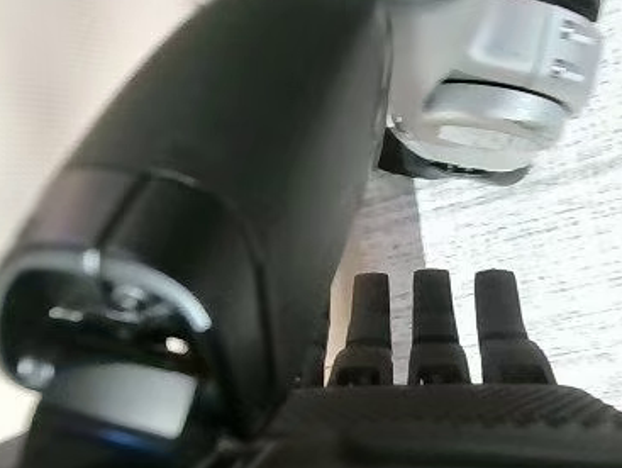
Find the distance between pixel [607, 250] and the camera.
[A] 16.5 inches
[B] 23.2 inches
B
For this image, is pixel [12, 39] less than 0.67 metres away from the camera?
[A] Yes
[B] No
A
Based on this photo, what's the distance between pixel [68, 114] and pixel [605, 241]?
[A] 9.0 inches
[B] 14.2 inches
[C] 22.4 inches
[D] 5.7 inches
C
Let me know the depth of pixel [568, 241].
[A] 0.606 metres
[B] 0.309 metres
A
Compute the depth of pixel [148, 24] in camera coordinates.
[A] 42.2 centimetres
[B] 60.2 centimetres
A
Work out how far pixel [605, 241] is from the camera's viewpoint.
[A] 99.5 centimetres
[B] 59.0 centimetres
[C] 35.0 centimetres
B
